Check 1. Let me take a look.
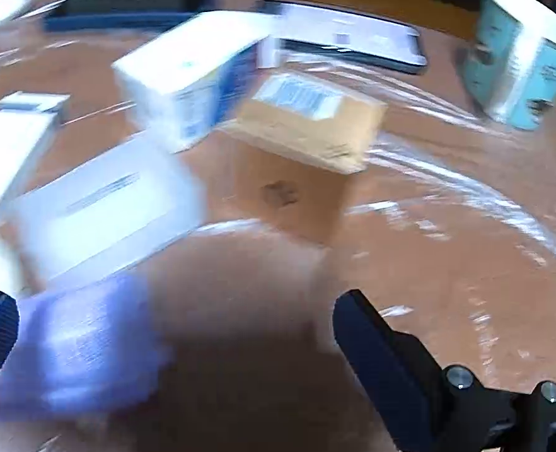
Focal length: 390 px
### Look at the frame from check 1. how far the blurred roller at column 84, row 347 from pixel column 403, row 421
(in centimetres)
Measured in 3D, the distance from the blurred roller at column 84, row 347 to pixel column 403, row 421 is 10.0 centimeters.

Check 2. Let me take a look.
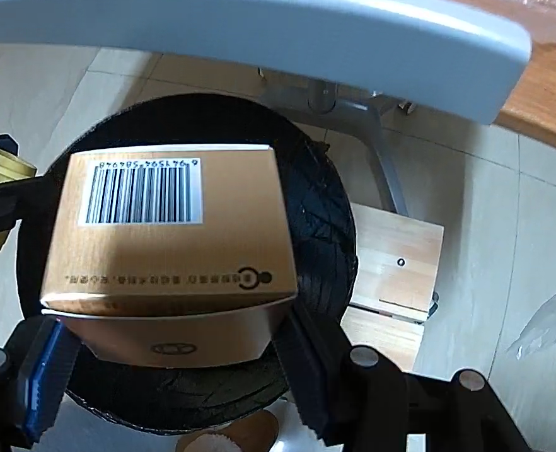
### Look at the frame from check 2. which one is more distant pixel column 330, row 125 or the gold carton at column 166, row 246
Of the two, pixel column 330, row 125 and the gold carton at column 166, row 246, the farther is pixel column 330, row 125.

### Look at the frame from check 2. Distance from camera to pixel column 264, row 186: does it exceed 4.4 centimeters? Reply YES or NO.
YES

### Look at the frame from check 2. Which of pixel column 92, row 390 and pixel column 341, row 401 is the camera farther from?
In terms of distance to the camera, between pixel column 92, row 390 and pixel column 341, row 401 the larger belongs to pixel column 92, row 390.

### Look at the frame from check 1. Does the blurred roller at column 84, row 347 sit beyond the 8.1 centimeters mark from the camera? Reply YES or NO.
YES

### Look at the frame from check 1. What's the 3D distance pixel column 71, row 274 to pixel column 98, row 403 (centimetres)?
From pixel column 71, row 274 to pixel column 98, row 403 it is 5.9 centimeters.

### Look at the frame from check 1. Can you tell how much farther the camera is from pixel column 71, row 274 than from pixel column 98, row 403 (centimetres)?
Pixel column 71, row 274 is more remote from the camera than pixel column 98, row 403 by 3.1 centimeters.

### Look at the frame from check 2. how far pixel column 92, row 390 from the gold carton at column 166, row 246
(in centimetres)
Pixel column 92, row 390 and the gold carton at column 166, row 246 are 18.4 centimeters apart.

